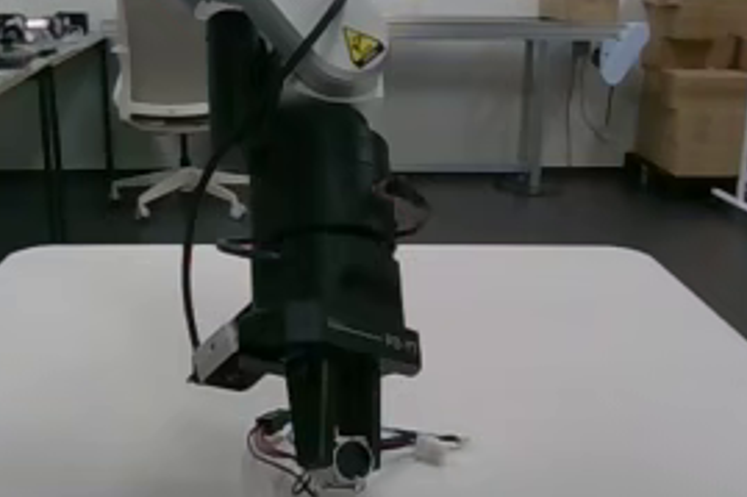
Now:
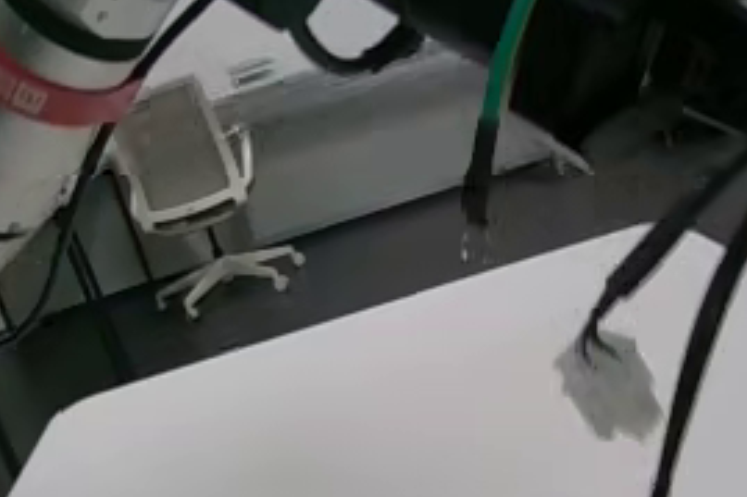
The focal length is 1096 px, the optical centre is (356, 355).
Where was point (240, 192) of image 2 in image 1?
hidden
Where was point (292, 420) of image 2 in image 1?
hidden
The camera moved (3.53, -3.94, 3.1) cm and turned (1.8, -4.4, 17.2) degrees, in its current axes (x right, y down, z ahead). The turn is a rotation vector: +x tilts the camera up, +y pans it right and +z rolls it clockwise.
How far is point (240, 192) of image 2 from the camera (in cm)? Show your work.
Match in image 1: hidden, so can't triangulate
Estimated depth ≈ 432.3 cm
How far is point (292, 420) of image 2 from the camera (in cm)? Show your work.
Match in image 1: hidden, so can't triangulate
Estimated depth ≈ 96.8 cm
